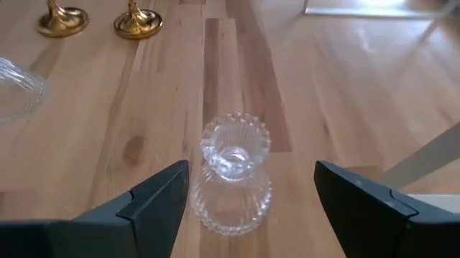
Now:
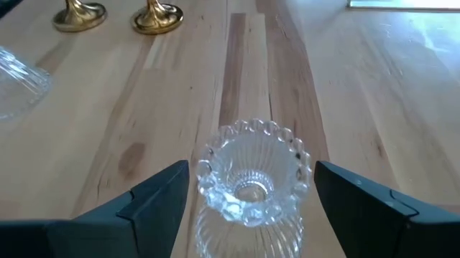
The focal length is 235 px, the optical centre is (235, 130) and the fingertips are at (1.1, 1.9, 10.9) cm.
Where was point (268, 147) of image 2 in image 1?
[244, 130]
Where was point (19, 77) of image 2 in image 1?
[17, 81]
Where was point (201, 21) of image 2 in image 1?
[179, 26]
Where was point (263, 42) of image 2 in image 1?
[234, 45]
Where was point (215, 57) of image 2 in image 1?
[195, 60]
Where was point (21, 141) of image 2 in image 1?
[30, 140]
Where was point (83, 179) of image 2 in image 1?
[93, 169]
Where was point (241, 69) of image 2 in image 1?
[217, 70]
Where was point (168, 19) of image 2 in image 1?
[150, 26]
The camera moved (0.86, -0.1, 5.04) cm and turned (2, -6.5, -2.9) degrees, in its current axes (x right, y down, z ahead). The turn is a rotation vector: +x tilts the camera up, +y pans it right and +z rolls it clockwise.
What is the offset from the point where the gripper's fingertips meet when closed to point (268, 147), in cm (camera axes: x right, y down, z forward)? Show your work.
In image 1: (244, 130)
Lens distortion: small
With the camera's turn undone = (244, 130) rotated by (-2, 6.5, 2.9) degrees = (271, 139)
Shift in y = 139 − 147 = -8 px, too small to triangulate
Estimated depth ≈ 9.7 cm
Right of the camera = (x − centre x) × depth ÷ focal length = (268 − 235) × 9.7 ÷ 235 = 1.4 cm
Down from the camera = (y − centre y) × depth ÷ focal length = (147 − 130) × 9.7 ÷ 235 = 0.7 cm
Offset = (right, down, depth) − fingertips = (1.4, 0.7, 9.7) − (1.1, 1.9, 10.9) = (0.3, -1.2, -1.2) cm
Would closing now pinch that exact spot? maybe
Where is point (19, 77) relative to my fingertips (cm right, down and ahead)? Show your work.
In image 1: (17, 81)
Lens distortion: small
With the camera's turn undone = (17, 81) rotated by (-2, 6.5, 2.9) degrees = (65, 84)
Shift in x = 65 − 19 = 46 px
Pixels from centre = 65 − 235 = -170 px
Depth = (focal length × move right − pixels from centre × move ahead) ÷ shift = (235 × 0.86 − (-170) × 5.04) ÷ 46 = (202.1 − (-856.8)) ÷ 46 = 1058.9 ÷ 46 = 23.0 cm
Right of the camera ≈ -21.5 cm
Down from the camera ≈ -5.3 cm
Offset = (right, down, depth) − fingertips = (-21.5, -5.3, 23.0) − (1.1, 1.9, 10.9) = (-22.6, -7.2, 12.1) cm
Would closing now pinch that exact spot? no
